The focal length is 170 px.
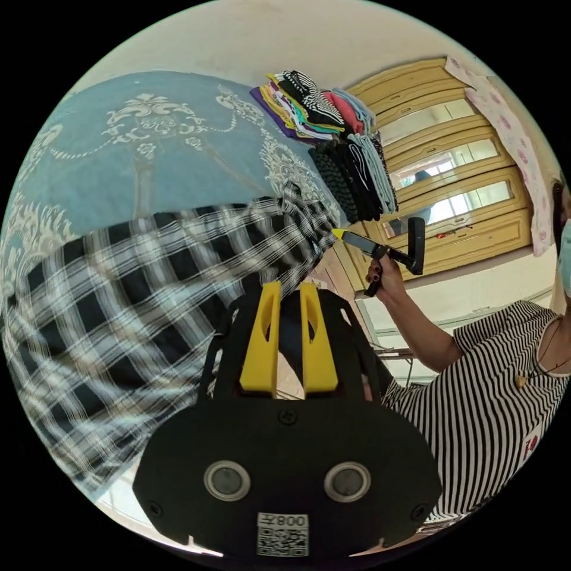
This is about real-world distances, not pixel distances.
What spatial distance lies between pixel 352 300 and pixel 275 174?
193.7cm

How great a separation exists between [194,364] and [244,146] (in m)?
0.605

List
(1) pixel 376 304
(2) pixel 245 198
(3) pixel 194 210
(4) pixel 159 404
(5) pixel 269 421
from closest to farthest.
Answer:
(5) pixel 269 421 < (4) pixel 159 404 < (3) pixel 194 210 < (2) pixel 245 198 < (1) pixel 376 304

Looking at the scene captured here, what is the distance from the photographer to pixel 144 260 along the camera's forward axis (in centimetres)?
19.6

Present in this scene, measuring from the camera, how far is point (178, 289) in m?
0.229

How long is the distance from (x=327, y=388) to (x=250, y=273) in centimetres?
28.5

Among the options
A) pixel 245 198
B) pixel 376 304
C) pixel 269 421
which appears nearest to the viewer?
pixel 269 421

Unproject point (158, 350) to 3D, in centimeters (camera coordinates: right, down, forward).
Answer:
(-19.3, 8.7, 19.3)

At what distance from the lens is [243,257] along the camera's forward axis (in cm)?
32.0

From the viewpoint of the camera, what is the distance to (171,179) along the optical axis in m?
0.243

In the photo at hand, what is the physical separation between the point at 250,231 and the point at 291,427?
355 mm

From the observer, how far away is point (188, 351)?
22.6 centimetres

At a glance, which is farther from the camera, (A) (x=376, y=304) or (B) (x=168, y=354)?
(A) (x=376, y=304)

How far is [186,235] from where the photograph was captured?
0.821 ft

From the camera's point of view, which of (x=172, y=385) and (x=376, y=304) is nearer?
(x=172, y=385)

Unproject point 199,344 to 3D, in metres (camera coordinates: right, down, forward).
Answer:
(-0.144, 0.085, 0.238)

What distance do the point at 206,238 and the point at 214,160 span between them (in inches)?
9.50

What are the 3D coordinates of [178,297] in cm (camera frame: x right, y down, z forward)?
(-17.3, 0.9, 22.8)

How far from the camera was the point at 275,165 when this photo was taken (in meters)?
0.492

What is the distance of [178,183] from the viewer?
0.254m

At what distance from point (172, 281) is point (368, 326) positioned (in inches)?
100.74

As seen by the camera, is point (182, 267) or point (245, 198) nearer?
point (182, 267)

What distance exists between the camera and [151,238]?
0.682ft
